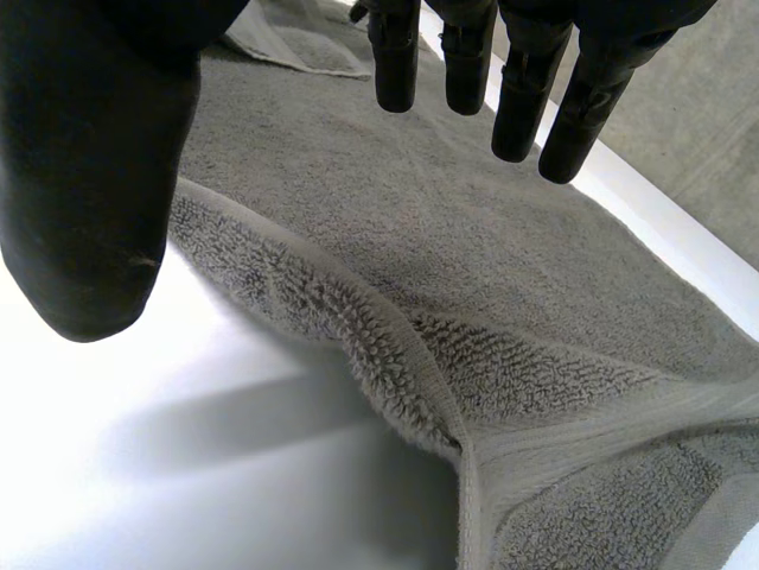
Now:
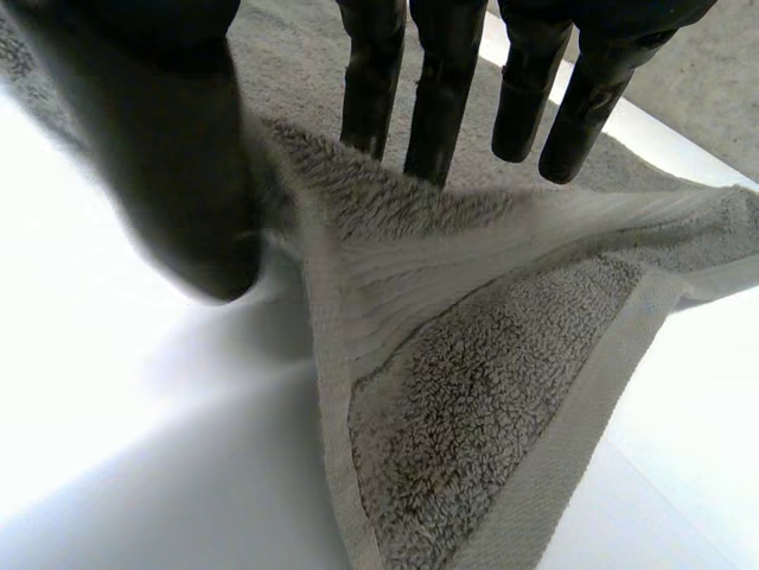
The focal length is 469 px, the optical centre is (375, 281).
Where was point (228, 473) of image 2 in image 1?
out of view
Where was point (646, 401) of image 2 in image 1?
out of view
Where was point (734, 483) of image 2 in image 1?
out of view
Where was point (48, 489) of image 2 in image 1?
out of view
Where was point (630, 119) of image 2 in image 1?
[717, 261]
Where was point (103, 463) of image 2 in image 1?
out of view
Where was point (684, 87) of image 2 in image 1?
out of view
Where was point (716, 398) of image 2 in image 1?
out of view
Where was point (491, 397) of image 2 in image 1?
out of view
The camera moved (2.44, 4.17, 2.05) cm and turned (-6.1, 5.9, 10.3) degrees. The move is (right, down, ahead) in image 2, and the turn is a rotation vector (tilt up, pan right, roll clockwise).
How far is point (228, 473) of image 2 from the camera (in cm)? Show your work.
In image 1: out of view, so can't triangulate
Depth by eye ~ 11.3 cm
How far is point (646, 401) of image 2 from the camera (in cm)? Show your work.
In image 1: out of view, so can't triangulate
Depth by eye ~ 17.8 cm
